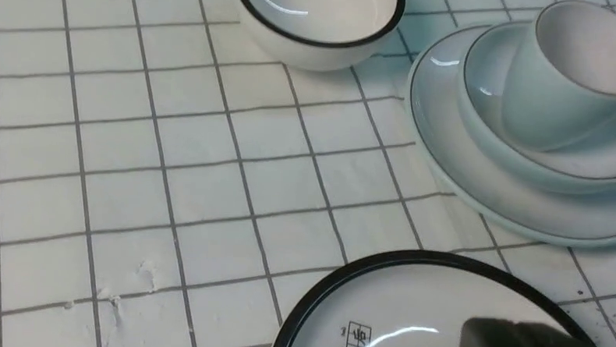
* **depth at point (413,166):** 460 mm
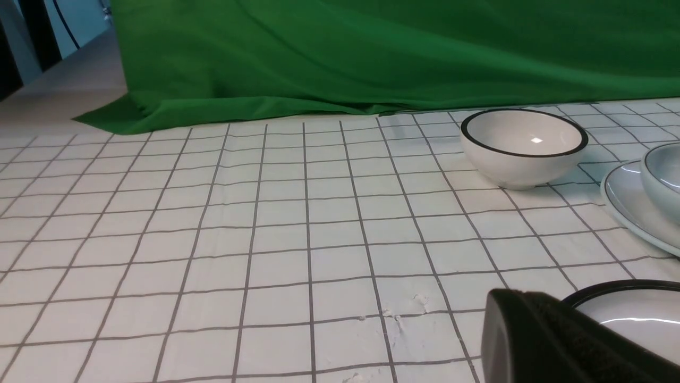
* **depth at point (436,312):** 331 mm
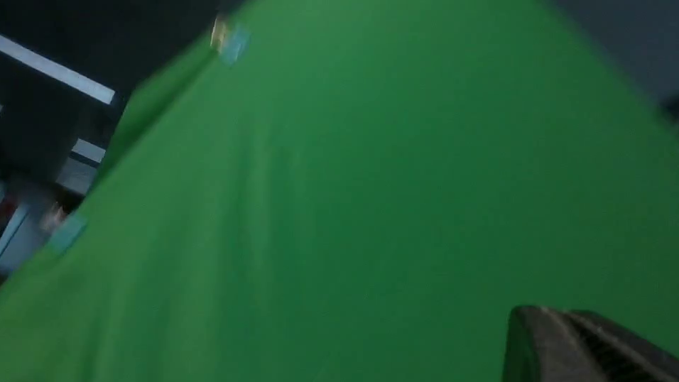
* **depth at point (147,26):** 869 mm
